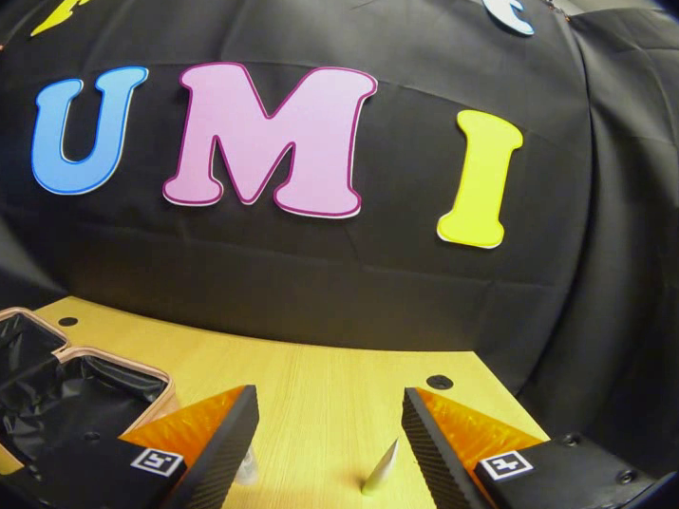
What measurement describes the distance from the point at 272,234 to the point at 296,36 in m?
0.451

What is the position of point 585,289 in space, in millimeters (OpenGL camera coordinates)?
(646, -99, -595)

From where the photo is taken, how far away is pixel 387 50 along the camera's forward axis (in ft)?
1.526

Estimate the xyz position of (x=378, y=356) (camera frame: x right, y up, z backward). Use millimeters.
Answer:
(87, -255, -631)

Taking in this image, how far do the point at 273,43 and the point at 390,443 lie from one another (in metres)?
0.806

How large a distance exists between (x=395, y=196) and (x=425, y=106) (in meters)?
0.212

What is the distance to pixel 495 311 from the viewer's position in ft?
2.063

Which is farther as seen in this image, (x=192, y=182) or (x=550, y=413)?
(x=550, y=413)

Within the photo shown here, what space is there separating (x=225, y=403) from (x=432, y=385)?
52.0 cm

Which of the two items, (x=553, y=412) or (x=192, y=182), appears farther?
(x=553, y=412)

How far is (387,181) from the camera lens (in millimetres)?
525

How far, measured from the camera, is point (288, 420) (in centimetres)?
40.0

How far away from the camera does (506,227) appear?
1.885 ft

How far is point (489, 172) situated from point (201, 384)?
712 mm

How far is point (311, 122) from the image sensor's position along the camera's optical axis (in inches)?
18.95

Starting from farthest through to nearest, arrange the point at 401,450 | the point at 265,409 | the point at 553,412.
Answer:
the point at 553,412, the point at 265,409, the point at 401,450

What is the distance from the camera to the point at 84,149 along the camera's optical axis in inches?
16.66

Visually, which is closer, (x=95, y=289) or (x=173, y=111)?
(x=173, y=111)

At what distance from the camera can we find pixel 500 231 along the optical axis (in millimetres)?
573

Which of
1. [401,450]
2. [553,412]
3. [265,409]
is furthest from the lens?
[553,412]

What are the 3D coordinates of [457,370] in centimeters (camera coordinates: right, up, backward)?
(25.8, -28.5, -58.0)

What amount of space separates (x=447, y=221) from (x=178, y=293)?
58.1cm

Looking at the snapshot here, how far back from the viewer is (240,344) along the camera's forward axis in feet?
2.006
